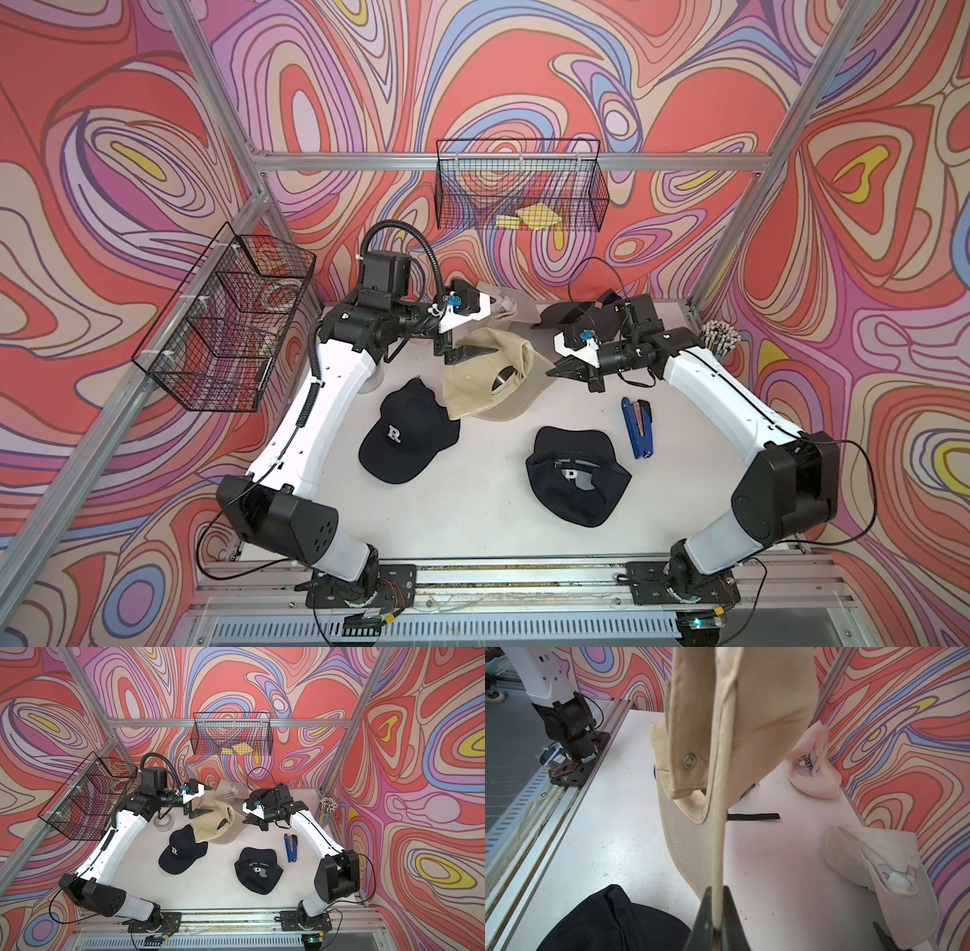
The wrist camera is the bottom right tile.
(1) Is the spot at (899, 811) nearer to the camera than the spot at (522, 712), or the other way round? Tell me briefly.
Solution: That's the spot at (899, 811).
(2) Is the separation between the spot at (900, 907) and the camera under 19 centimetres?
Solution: Nope
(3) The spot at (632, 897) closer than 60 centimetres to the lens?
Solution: Yep
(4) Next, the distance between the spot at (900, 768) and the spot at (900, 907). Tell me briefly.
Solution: Best guess: 29.3 centimetres.
